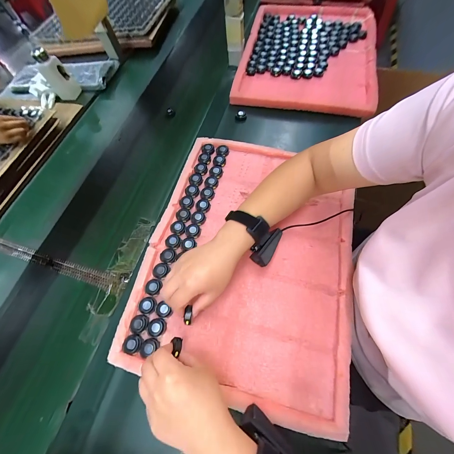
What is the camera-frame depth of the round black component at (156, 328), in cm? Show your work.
Edge pixels: (157, 318), (157, 337)
Actual span across the line of sight ~ 3.3 cm
Span in the image = 337 - 318 = 19 px
Focal length ~ 210 px
Distance = focal length * actual span / span in the image = 210 * 3.3 / 19 = 36.5 cm
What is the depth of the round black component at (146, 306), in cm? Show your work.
Edge pixels: (138, 305), (155, 305)
Actual span across the line of sight ~ 3.0 cm
Span in the image = 155 - 138 = 17 px
Distance = focal length * actual span / span in the image = 210 * 3.0 / 17 = 37.1 cm
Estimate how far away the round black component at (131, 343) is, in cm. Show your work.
Edge pixels: (135, 334), (128, 354)
Actual span across the line of sight ~ 3.5 cm
Span in the image = sqrt((135 - 128)**2 + (354 - 334)**2) = 21 px
Distance = focal length * actual span / span in the image = 210 * 3.5 / 21 = 35.0 cm
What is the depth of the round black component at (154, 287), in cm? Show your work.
Edge pixels: (153, 278), (153, 296)
Actual span across the line of sight ~ 3.1 cm
Span in the image = 296 - 278 = 18 px
Distance = focal length * actual span / span in the image = 210 * 3.1 / 18 = 36.2 cm
